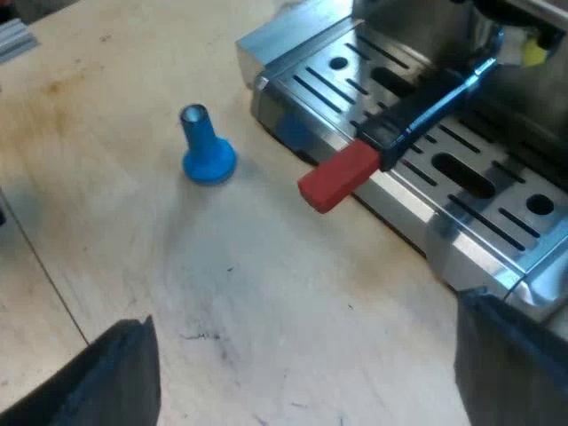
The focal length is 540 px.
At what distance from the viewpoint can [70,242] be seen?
486 mm

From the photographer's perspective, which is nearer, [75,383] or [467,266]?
[75,383]

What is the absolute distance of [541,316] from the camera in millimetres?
364

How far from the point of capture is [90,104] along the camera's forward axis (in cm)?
59.0

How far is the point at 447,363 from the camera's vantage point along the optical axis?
1.276 feet

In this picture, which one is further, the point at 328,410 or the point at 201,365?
the point at 201,365

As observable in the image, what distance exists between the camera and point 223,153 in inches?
19.69

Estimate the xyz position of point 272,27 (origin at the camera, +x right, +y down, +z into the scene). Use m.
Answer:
(-0.020, -0.197, 0.550)

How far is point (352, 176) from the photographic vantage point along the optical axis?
301 millimetres

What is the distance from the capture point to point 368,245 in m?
0.452

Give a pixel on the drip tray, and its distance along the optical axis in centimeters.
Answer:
(307, 62), 50.6 centimeters

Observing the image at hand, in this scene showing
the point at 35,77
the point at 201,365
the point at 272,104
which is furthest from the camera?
the point at 35,77

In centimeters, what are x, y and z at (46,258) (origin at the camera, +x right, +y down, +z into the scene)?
(-21.5, 3.1, 47.9)

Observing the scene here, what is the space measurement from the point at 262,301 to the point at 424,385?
13.7cm

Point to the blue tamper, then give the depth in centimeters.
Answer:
(206, 152), 48.6 centimeters

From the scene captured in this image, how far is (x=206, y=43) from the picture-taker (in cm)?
63.1

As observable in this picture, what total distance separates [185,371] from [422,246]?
202 mm

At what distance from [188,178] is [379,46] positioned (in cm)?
21.7

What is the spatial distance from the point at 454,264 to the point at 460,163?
83 mm
